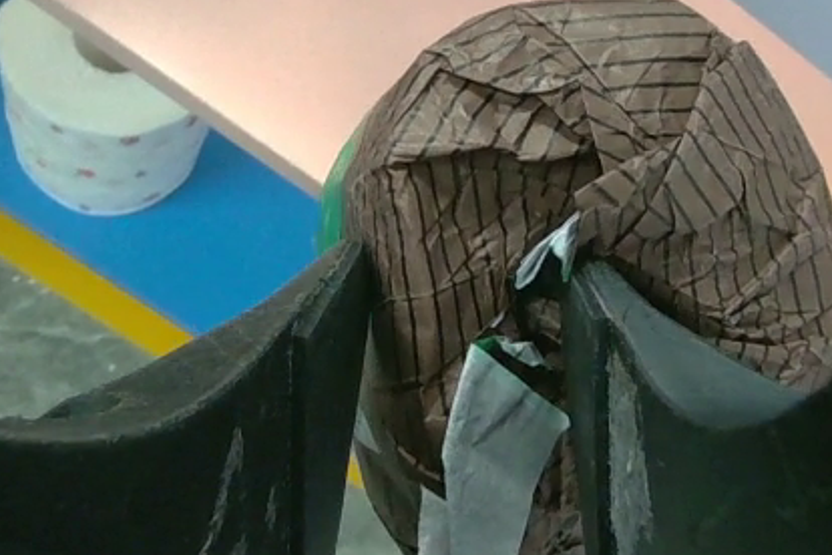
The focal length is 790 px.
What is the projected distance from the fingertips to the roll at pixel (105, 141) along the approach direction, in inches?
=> 6.7 in.
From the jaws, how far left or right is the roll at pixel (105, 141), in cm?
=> Left: 19.0 cm.
